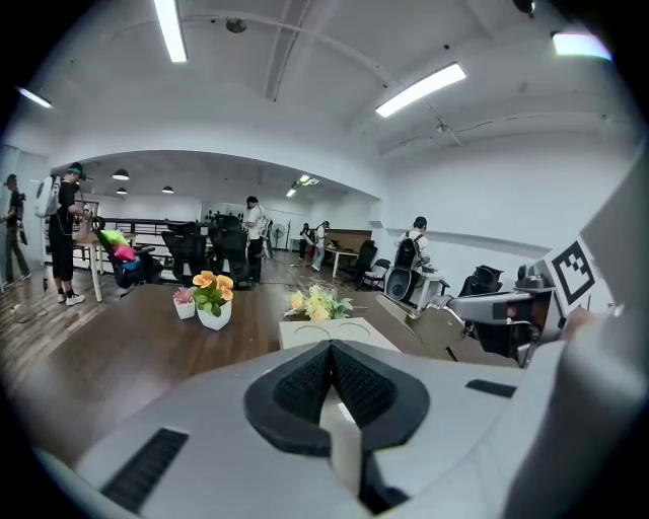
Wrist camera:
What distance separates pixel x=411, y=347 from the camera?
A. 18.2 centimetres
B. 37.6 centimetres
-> B.
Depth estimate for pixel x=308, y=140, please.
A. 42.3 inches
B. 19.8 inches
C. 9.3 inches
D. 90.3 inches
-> D.
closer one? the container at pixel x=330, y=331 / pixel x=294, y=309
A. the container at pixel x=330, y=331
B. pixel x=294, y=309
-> A.
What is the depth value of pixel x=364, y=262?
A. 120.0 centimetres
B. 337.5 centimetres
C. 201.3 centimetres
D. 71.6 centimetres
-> B.
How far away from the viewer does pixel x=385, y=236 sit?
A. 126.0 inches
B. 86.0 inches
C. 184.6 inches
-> A.
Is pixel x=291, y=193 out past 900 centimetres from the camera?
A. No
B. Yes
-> A.
